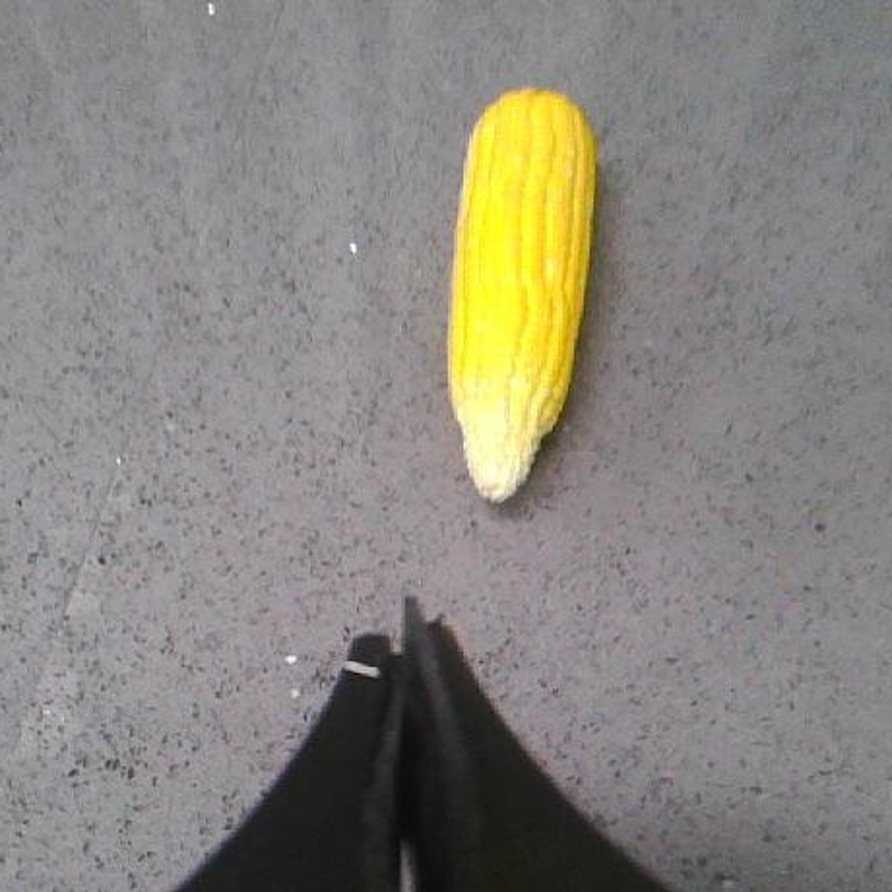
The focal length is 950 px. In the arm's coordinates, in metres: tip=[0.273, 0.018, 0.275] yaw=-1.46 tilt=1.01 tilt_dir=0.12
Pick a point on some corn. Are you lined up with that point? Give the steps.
Corn: at (526, 194)
Spot straight below the gripper: below the image
Error right in the image ≈ 0.043 m
Error up in the image ≈ 0.236 m
Image right, in the arm's axes = (cos(yaw), sin(yaw)) = (cos(-1.46), sin(-1.46)) = (0.111, -0.994)
Image up, in the arm's axes = (-sin(yaw), cos(yaw)) = (0.994, 0.111)
Move = error right × image right + error up × image up = 0.043 × (0.111, -0.994) + 0.236 × (0.994, 0.111) = (0.239, -0.017) m
New position = tip + move = (0.273, 0.018) + (0.239, -0.017) = (0.512, 0.001) m
Distance to move = √(0.239² + (-0.017)²) = 0.240 m
Lined up (within 0.02 m)? 0.240 ≥ 0.02, so no
